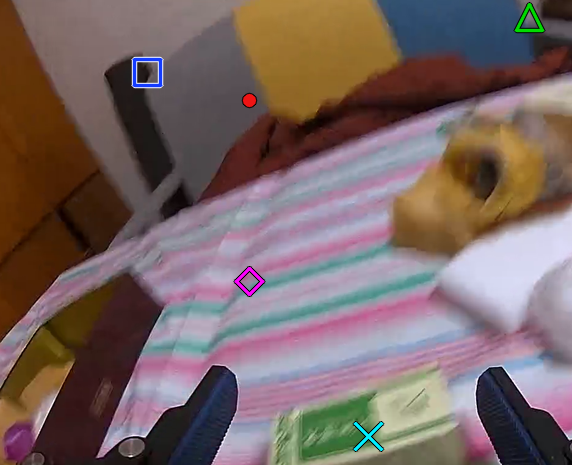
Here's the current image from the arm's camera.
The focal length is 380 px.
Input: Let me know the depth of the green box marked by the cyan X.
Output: About 11.2 centimetres.
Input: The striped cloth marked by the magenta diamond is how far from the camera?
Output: About 31.7 centimetres.
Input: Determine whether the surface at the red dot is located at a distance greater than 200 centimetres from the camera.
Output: No.
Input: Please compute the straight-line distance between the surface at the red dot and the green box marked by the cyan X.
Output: About 102.9 centimetres.
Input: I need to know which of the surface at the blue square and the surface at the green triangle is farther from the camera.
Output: The surface at the blue square.
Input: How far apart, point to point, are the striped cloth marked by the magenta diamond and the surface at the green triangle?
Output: About 118.7 centimetres.
